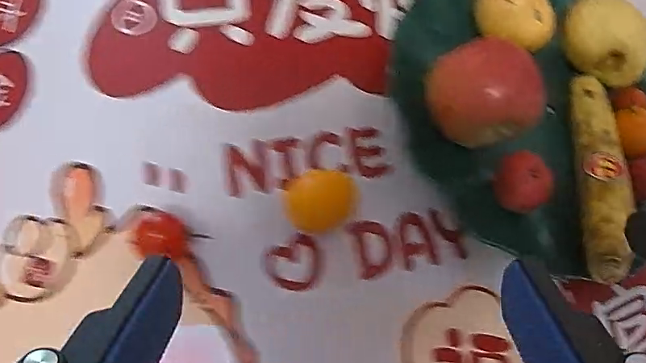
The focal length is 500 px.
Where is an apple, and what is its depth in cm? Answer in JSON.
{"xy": [484, 91], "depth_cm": 24.9}
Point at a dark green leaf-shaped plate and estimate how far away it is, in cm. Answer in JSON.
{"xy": [439, 22], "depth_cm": 32.2}
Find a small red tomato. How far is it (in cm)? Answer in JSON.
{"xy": [524, 182], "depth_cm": 25.8}
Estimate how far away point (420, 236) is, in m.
0.266
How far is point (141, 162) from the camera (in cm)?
25.8
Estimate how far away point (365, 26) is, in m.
0.333
